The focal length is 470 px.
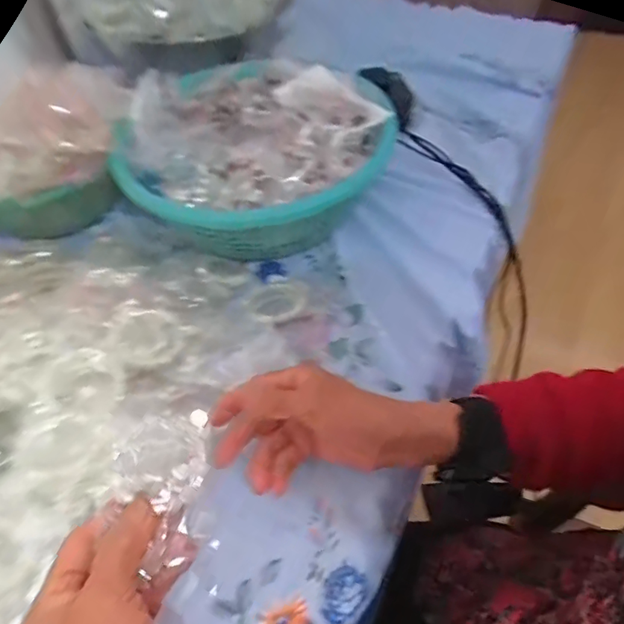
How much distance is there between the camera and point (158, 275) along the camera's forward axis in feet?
1.533

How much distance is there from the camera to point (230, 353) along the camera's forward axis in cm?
42.5

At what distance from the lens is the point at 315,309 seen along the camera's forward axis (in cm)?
47.1

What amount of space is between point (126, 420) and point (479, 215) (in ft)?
1.423

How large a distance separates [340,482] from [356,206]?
1.065 feet

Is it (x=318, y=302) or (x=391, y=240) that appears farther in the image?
(x=391, y=240)

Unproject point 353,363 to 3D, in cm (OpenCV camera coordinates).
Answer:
(3.9, 4.8, 43.7)

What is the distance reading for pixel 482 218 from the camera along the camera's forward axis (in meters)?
0.545

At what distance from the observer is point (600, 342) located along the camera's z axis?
23.82 inches

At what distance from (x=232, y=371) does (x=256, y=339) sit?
0.134 feet

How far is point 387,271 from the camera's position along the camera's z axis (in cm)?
48.2

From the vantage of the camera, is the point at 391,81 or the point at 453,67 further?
the point at 453,67

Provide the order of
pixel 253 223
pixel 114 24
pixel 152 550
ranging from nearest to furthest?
1. pixel 152 550
2. pixel 253 223
3. pixel 114 24

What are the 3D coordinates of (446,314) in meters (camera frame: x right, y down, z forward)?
(0.130, 0.003, 0.454)

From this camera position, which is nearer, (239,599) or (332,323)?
(239,599)

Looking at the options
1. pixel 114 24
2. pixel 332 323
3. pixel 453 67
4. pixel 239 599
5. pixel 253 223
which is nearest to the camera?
pixel 239 599

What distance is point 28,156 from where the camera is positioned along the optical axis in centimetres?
45.5

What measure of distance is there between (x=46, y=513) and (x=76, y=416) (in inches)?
2.75

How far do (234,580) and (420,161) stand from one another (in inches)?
19.78

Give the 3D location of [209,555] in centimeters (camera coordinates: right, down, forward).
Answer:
(-7.6, 18.0, 34.8)

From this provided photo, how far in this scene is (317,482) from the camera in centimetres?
36.7

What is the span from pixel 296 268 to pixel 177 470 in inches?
10.64

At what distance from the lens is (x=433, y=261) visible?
0.490m
